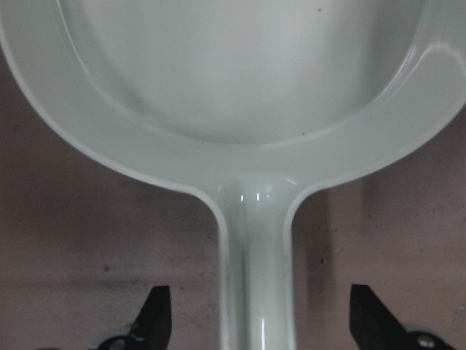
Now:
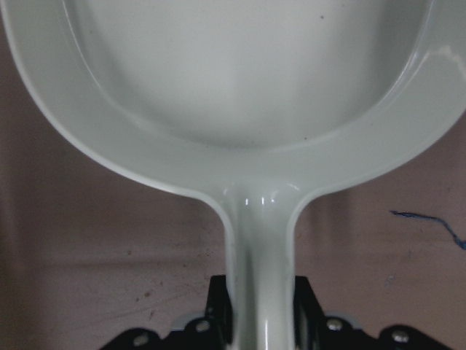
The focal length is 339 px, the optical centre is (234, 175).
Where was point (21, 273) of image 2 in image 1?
out of view
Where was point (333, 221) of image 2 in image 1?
[388, 232]
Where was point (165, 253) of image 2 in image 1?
[156, 270]
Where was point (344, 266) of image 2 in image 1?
[400, 294]
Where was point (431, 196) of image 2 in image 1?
out of view
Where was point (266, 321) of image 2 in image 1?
moved
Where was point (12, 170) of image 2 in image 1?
out of view
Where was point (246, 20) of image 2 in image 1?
out of view
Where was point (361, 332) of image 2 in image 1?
on the gripper
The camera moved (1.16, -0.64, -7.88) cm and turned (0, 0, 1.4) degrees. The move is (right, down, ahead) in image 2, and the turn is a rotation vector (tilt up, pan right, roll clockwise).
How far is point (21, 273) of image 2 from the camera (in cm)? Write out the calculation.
Same point in image 1: out of view, so can't triangulate
Depth ≈ 29.4 cm
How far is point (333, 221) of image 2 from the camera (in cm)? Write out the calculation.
Same point in image 1: (388, 232)
Lens distortion: small
Corrected for the turn = (388, 232) rotated by (0, 0, -1.4) degrees = (389, 228)
Disparity in x = 389 − 333 = 56 px
Pixels from centre = 389 − 234 = 155 px
Depth = (focal length × move right − pixels from centre × move ahead) / disparity = (339 × 1.16 − 155 × (-7.88)) / 56 = (393.24 − (-1221.4)) / 56 = 1614.64 / 56 = 28.8 cm
